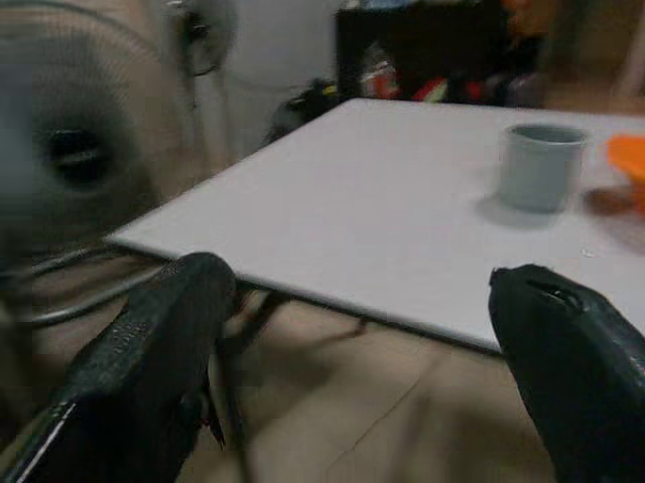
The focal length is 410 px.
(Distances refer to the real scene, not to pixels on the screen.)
direct distance point (51,155)–point (539,172): 732 millimeters
point (623,326) distance from viewpoint: 67 millimeters
point (402,306) → point (339,466) length: 664 millimeters
